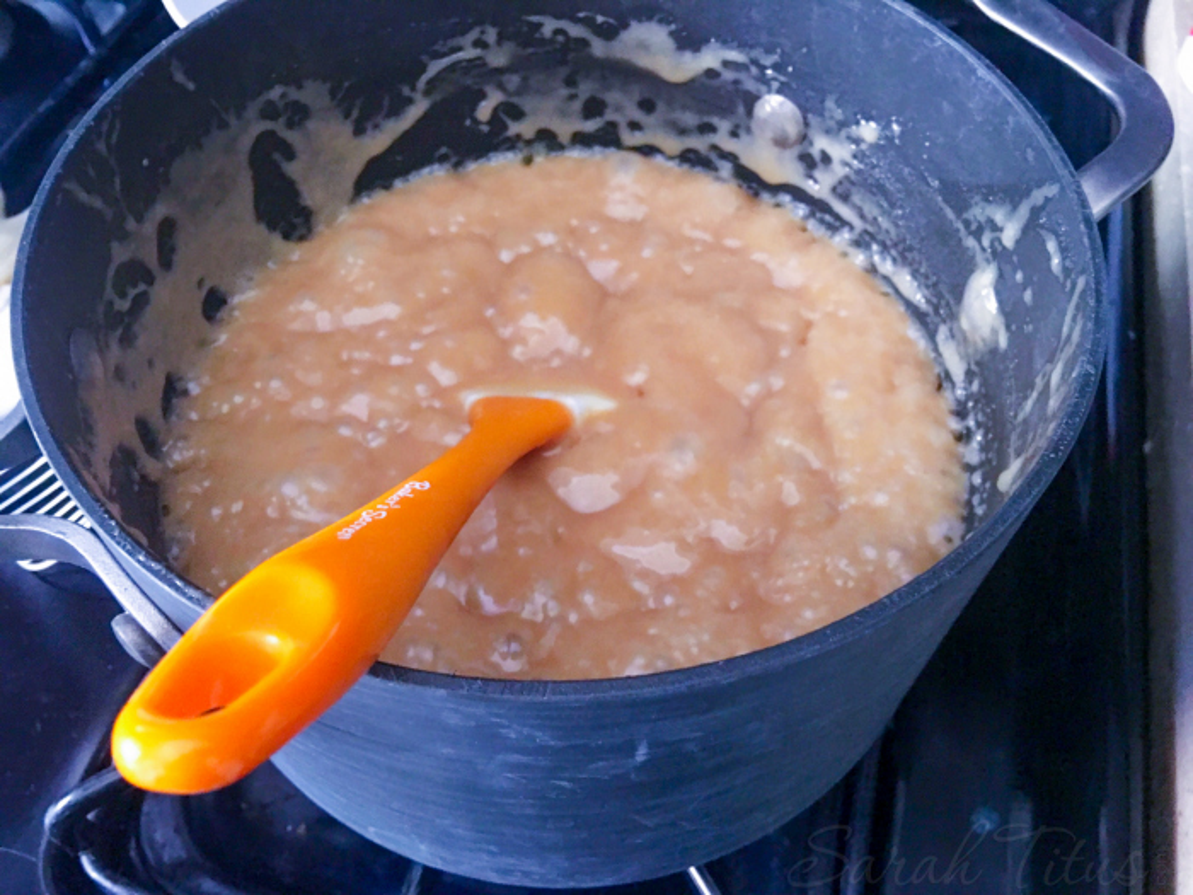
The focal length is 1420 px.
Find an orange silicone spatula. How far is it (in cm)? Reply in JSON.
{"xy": [317, 612], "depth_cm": 32.1}
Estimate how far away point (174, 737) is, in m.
0.300
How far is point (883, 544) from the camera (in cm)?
48.1
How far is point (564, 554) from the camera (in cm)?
47.6
